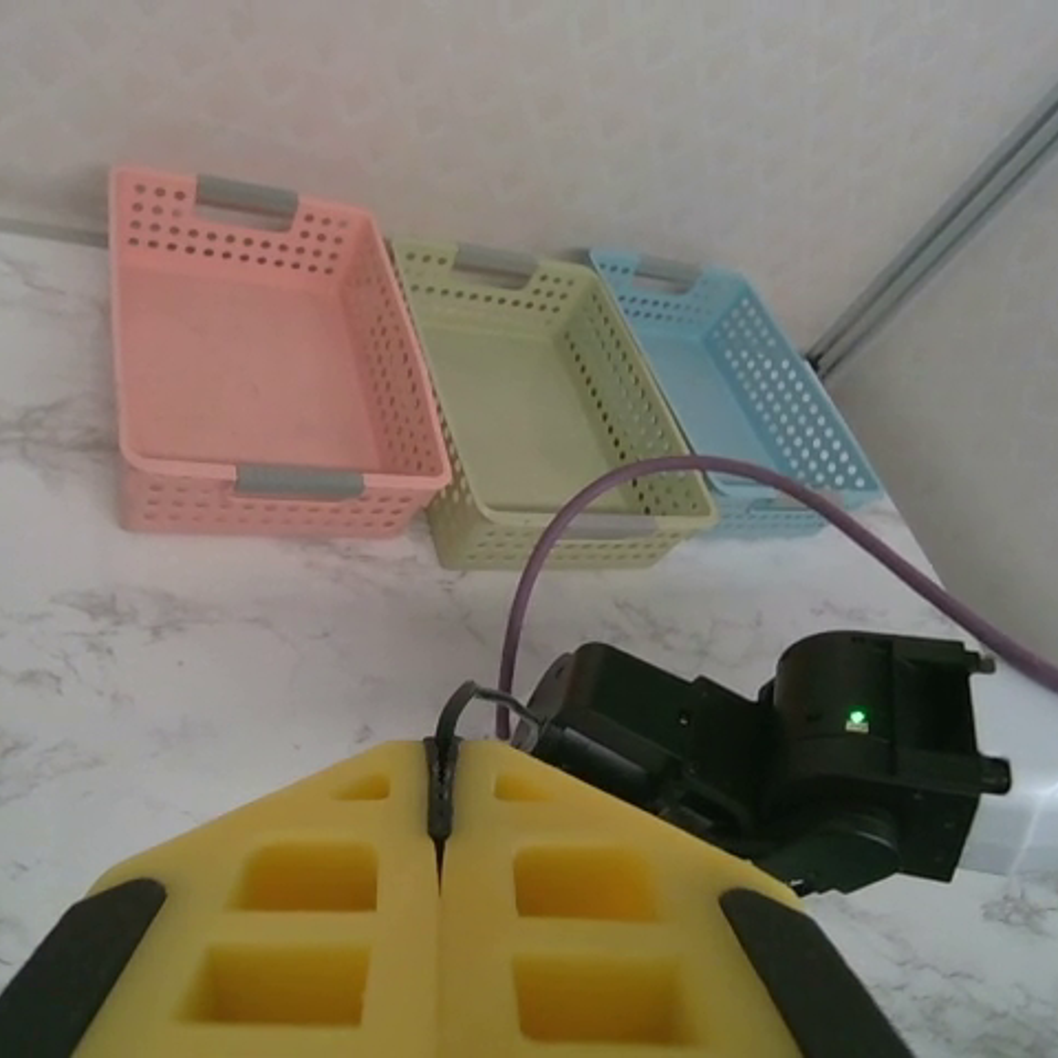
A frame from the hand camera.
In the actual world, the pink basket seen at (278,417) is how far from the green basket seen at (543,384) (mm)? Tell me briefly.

Looks like 268 mm.

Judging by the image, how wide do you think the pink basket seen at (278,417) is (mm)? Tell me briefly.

224 mm

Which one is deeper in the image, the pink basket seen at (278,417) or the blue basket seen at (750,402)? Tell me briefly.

I'd go with the blue basket.

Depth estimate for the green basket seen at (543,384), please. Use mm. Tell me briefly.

Depth: 799 mm.

